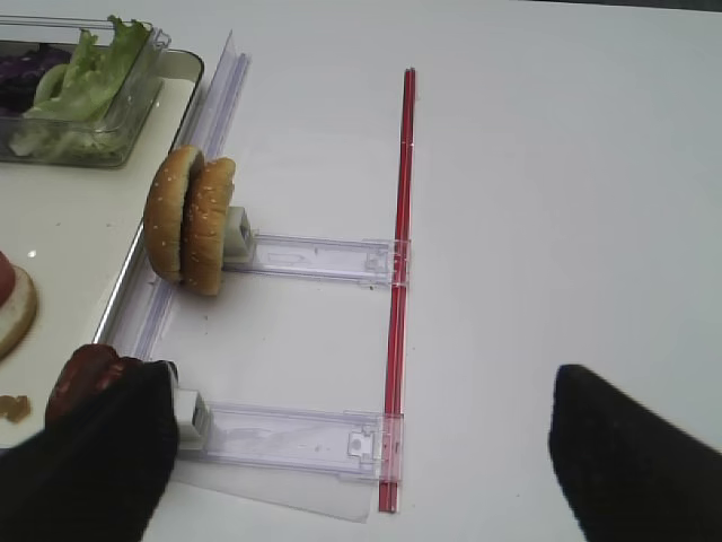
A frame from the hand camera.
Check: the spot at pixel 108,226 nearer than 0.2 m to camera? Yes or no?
no

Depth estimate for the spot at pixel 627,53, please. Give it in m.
0.553 m

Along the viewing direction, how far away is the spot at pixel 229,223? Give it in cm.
36.5 cm

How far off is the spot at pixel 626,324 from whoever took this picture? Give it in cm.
37.7 cm

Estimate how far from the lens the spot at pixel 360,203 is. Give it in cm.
43.5 cm

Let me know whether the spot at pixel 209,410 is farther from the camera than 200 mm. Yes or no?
yes

